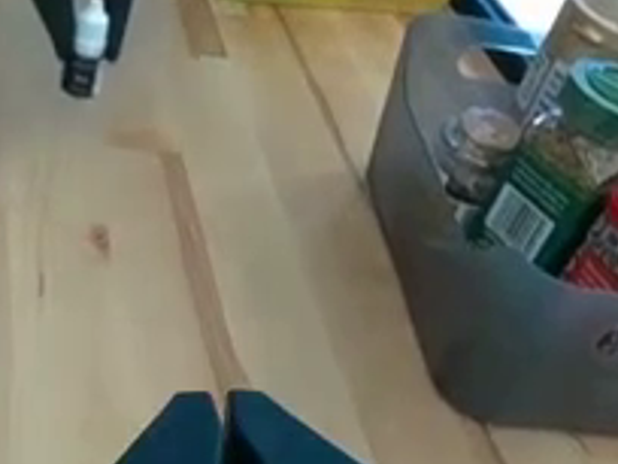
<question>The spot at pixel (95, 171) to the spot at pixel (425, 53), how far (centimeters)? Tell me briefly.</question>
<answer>My estimate is 16.8 cm.</answer>
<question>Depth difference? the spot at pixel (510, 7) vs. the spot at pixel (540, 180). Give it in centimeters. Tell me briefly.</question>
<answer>The spot at pixel (510, 7) sits 27.4 cm further back.</answer>
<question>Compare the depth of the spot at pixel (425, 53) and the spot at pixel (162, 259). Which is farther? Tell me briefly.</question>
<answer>The spot at pixel (425, 53) is further.</answer>
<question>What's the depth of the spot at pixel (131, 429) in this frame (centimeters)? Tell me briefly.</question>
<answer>35.2 cm or so.</answer>
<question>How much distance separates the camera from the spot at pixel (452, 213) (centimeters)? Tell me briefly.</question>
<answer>Estimated at 41.5 cm.</answer>
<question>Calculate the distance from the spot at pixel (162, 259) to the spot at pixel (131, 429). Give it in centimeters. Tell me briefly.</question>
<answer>Roughly 9.6 cm in a straight line.</answer>
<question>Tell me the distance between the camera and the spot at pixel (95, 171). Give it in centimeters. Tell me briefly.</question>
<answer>About 46.1 cm from the camera.</answer>
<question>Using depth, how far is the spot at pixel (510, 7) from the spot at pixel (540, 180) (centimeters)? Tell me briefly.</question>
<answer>I'd say 30.5 cm.</answer>
